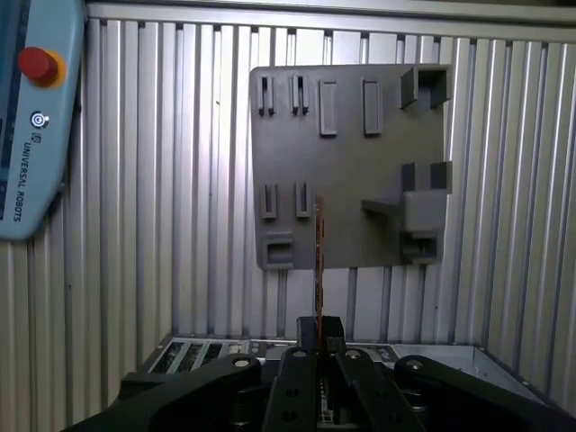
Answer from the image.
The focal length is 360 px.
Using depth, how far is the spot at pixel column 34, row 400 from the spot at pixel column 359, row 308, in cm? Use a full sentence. The spot at pixel column 359, row 308 lies at a distance from the spot at pixel column 34, row 400 of about 38 centimeters.
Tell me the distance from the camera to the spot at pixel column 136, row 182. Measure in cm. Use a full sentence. The spot at pixel column 136, row 182 has a depth from the camera of 38 centimeters.
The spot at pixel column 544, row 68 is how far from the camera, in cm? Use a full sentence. The spot at pixel column 544, row 68 sits 39 centimeters from the camera.
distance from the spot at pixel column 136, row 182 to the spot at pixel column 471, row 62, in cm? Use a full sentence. The spot at pixel column 471, row 62 lies at a distance from the spot at pixel column 136, row 182 of about 39 centimeters.
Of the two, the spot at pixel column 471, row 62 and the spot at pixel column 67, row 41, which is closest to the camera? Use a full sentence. Of the spot at pixel column 471, row 62 and the spot at pixel column 67, row 41, the one in front from the camera's view is the spot at pixel column 67, row 41.
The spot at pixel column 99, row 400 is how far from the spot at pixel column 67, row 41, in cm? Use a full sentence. The spot at pixel column 67, row 41 and the spot at pixel column 99, row 400 are 38 centimeters apart.
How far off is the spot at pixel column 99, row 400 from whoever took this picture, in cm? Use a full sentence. The spot at pixel column 99, row 400 appears at a camera distance of 40 centimeters.
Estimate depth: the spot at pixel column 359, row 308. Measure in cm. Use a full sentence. Along the camera's viewing axis, the spot at pixel column 359, row 308 is 40 centimeters out.
